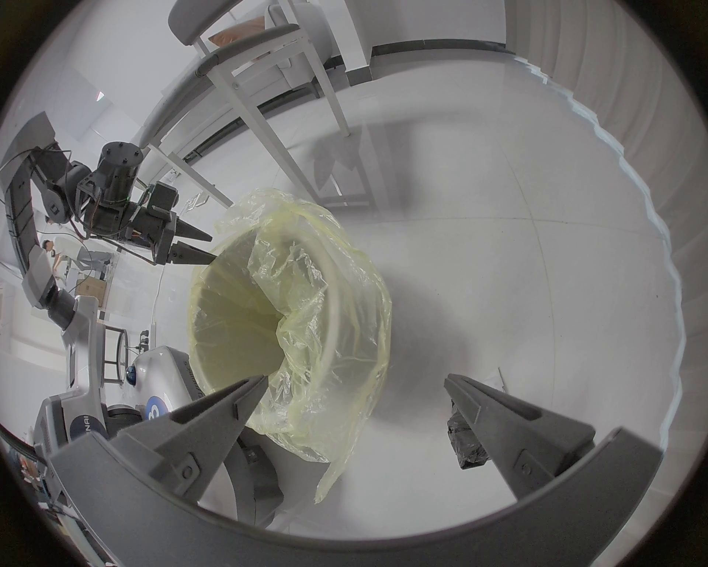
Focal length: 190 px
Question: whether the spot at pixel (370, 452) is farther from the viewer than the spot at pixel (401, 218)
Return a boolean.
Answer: False

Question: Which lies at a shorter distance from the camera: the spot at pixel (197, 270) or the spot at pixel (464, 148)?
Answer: The spot at pixel (197, 270).

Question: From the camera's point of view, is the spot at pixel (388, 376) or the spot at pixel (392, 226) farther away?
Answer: The spot at pixel (392, 226).

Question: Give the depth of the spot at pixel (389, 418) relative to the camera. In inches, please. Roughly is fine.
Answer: 13 inches.

